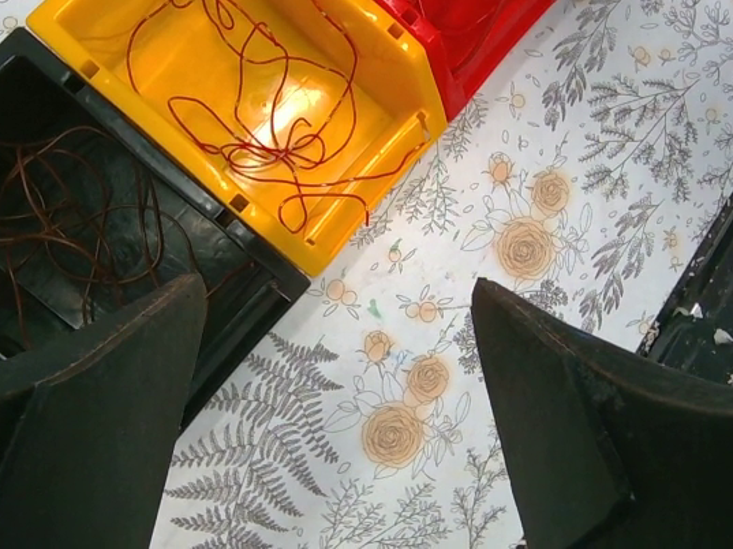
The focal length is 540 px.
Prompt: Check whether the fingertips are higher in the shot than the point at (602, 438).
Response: Yes

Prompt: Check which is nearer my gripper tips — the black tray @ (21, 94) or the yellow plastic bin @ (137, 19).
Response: The black tray

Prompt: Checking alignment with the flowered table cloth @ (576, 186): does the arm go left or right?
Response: Right

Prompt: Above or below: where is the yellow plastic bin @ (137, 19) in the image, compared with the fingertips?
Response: Above

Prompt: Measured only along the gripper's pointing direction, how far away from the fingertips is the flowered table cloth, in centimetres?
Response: 16.9 cm

